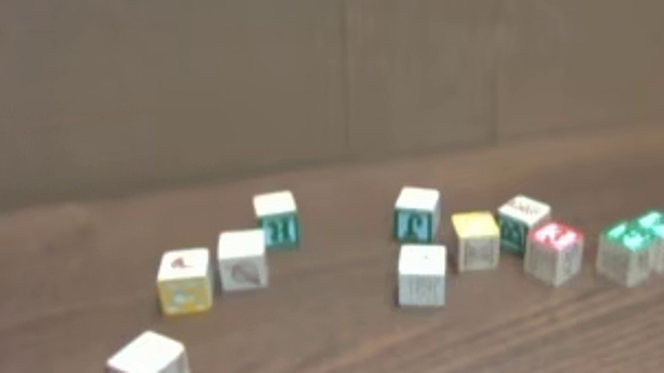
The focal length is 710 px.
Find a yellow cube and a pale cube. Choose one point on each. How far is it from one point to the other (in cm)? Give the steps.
Yellow cube: pixel (476, 227), depth ≈ 50.8 cm
Pale cube: pixel (424, 257), depth ≈ 47.2 cm
Gap in the image plane ≈ 4.1 cm
Depth gap = 50.8 − 47.2 = 3.6 cm
Distance = √(gap in the image plane² + depth gap²) = √(4.1² + 3.6²) = 5.5 cm
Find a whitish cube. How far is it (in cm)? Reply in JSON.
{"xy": [145, 369], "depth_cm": 37.3}
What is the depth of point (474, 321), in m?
0.46
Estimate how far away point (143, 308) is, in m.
0.47
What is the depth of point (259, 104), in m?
0.62
